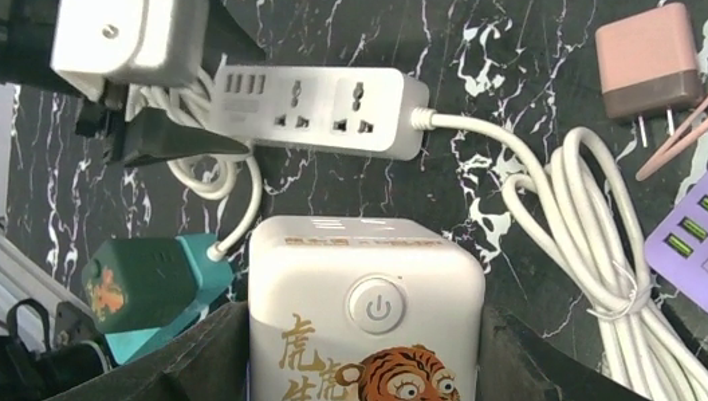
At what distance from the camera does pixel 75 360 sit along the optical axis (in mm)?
572

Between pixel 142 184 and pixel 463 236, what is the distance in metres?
0.332

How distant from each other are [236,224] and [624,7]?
317 mm

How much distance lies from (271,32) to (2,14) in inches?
7.89

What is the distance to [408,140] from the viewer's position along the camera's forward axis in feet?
1.153

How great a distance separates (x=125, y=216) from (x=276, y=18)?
258mm

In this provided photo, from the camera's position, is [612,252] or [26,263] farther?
[26,263]

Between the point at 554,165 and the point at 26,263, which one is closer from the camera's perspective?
the point at 554,165

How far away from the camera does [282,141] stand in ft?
1.282

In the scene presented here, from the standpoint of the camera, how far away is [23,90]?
69.2 cm

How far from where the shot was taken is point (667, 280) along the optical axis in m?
0.280

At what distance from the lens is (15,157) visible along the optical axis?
0.713 metres

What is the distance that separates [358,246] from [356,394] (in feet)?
0.115

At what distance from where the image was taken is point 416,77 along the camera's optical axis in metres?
0.368

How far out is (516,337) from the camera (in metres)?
0.112

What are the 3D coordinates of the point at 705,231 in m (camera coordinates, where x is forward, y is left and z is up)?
(0.243, -0.154, -0.013)

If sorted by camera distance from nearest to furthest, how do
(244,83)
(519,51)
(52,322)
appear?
(519,51), (244,83), (52,322)

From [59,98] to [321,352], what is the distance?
608mm

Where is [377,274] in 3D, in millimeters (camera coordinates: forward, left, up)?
(133, -6, -17)

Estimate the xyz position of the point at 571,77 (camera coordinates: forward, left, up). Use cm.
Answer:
(30.8, -11.7, 6.6)

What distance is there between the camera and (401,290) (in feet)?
0.438

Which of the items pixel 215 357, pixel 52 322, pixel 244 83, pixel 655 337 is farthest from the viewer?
pixel 52 322

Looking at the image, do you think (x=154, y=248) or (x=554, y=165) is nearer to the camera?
(x=554, y=165)
